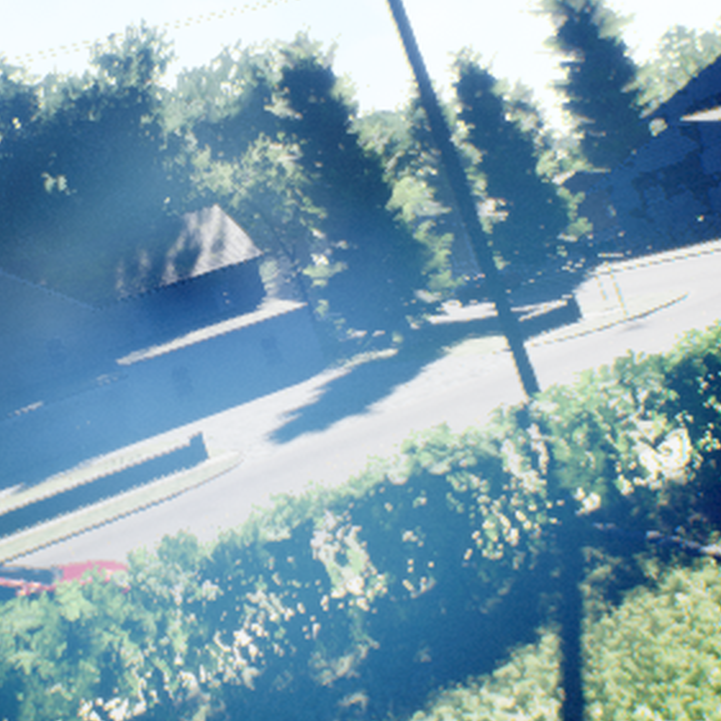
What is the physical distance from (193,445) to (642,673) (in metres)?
18.9

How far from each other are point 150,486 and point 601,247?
53.4 ft

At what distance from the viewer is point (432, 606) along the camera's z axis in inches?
410

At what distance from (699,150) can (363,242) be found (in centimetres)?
2225

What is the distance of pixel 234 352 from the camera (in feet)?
136

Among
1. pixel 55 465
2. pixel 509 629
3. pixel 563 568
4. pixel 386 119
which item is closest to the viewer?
pixel 509 629

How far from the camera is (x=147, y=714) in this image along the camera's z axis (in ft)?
28.5

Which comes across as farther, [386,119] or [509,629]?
[386,119]

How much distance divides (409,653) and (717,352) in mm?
5675

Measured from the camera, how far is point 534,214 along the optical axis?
55.8 meters

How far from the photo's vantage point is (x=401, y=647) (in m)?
9.46

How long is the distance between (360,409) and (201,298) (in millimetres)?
22134

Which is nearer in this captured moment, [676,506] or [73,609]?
[73,609]

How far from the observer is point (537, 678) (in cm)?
826

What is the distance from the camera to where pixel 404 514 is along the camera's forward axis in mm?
9921

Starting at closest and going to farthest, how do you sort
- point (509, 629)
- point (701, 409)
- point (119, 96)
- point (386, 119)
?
point (509, 629), point (701, 409), point (119, 96), point (386, 119)

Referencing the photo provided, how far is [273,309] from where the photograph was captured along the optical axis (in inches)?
1731

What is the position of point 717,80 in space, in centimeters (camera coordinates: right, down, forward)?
(2233, -1845, 5814)

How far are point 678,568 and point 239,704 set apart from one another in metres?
4.83

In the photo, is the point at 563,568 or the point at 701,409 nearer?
the point at 563,568

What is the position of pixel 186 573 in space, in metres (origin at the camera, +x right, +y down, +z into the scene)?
(-1.94, 2.30, 8.96)

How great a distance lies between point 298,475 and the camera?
64.4ft

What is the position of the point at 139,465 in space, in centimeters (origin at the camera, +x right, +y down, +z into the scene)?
(-681, 319, 2457)
